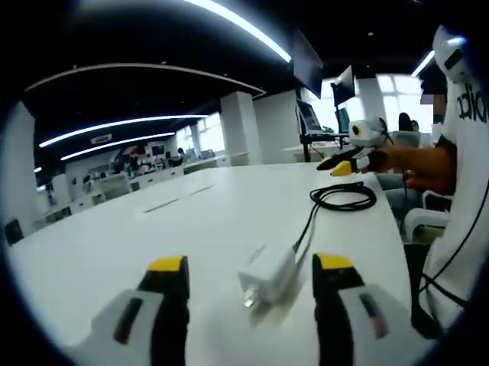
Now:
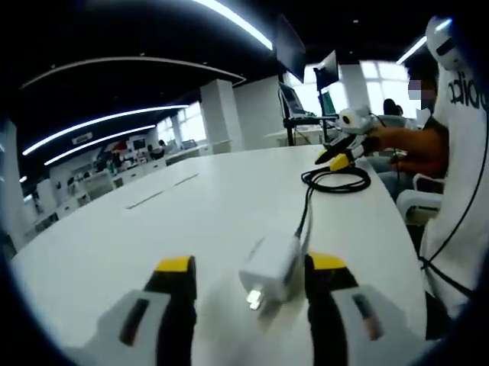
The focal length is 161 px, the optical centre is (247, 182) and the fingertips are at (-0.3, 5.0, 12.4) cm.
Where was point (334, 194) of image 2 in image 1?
[339, 211]
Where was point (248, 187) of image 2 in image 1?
[258, 202]
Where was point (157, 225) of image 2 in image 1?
[169, 230]
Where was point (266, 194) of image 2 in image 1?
[273, 209]
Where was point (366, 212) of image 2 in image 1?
[368, 229]
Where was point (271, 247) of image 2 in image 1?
[270, 253]
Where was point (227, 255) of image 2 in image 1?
[229, 261]
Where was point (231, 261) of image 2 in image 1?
[231, 266]
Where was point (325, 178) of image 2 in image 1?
[332, 196]
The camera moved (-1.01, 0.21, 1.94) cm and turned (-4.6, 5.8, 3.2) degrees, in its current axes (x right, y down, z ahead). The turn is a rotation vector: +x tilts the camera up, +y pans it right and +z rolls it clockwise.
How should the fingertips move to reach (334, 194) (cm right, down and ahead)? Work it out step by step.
Match in image 1: (339, 211)
Lens distortion: too large to triangulate
Estimated depth ≈ 24.4 cm
Right of the camera ≈ 14.6 cm
Down from the camera ≈ 2.0 cm
From the fingertips = (right, down, depth) − fingertips = (14.6, 2.0, 24.4) − (-0.3, 5.0, 12.4) = (14.9, -3.0, 12.0) cm
Would the fingertips close on that exact spot? no
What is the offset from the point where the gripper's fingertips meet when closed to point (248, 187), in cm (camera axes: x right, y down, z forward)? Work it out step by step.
Match in image 1: (258, 202)
Lens distortion: small
Without the rotation = (258, 202) rotated by (4.6, -5.8, -3.2) degrees = (242, 189)
Parallax in x = 242 − 248 = -6 px, too small to triangulate
Estimated depth ≈ 35.7 cm
Right of the camera = (x − centre x) × depth ÷ focal length = (248 − 247) × 35.7 ÷ 161 = 0.2 cm
Down from the camera = (y − centre y) × depth ÷ focal length = (187 − 182) × 35.7 ÷ 161 = 1.1 cm
From the fingertips = (right, down, depth) − fingertips = (0.2, 1.1, 35.7) − (-0.3, 5.0, 12.4) = (0.5, -3.9, 23.3) cm
Would the fingertips close on that exact spot? no
